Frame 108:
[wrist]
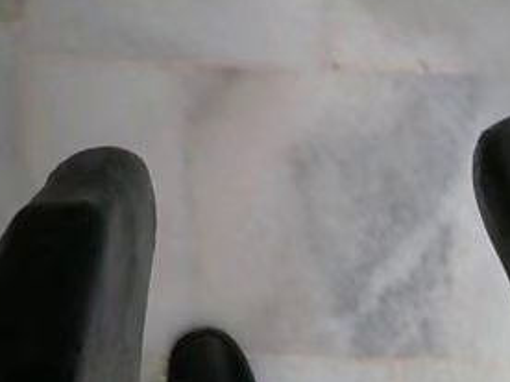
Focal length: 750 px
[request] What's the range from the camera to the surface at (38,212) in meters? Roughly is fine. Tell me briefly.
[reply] The surface at (38,212) lies at roughly 0.07m from the camera.
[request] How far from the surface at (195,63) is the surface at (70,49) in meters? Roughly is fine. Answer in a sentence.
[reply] The real-world distance between the surface at (70,49) and the surface at (195,63) is approximately 0.11m.
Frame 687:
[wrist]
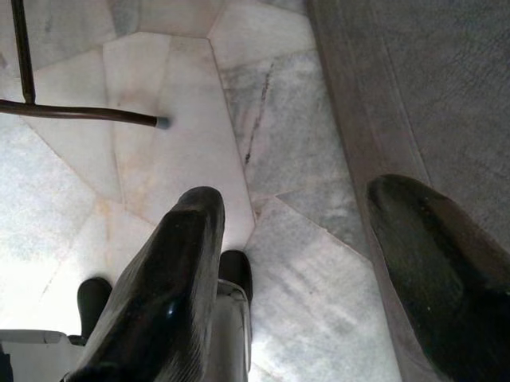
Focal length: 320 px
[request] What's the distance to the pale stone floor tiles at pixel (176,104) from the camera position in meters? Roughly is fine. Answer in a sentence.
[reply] Relative to the camera, the pale stone floor tiles at pixel (176,104) sit at a depth of 0.69m.
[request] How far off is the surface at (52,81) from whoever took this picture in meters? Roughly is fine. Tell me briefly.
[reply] The camera is separated from the surface at (52,81) by 0.70m.
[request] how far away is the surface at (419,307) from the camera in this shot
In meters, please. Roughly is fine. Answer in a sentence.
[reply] Along the camera's viewing axis, the surface at (419,307) is 0.07m out.
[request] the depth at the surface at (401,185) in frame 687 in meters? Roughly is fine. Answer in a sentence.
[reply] The distance between the lens and the surface at (401,185) in frame 687 is 0.09m.
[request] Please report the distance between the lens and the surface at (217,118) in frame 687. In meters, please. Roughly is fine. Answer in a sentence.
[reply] In camera coordinates, the surface at (217,118) in frame 687 has a depth of 0.69m.
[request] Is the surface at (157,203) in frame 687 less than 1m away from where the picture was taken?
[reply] Yes.
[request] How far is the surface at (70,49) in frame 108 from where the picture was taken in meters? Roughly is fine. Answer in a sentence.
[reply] From the lens, the surface at (70,49) in frame 108 is about 0.67m away.
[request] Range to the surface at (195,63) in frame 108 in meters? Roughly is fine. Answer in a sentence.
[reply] By my estimate, the surface at (195,63) in frame 108 is 0.66m from the camera.
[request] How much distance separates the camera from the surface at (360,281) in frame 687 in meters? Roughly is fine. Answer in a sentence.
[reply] Along the camera's viewing axis, the surface at (360,281) in frame 687 is 0.65m out.
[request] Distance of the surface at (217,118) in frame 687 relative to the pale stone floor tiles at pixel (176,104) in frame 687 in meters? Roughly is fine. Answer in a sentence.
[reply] A string stretched from the pale stone floor tiles at pixel (176,104) in frame 687 to the surface at (217,118) in frame 687 would measure 0.09m.
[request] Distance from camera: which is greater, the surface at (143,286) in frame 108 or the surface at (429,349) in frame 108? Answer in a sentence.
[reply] Comparing the surface at (429,349) in frame 108 and the surface at (143,286) in frame 108, the more distant object is the surface at (429,349) in frame 108.
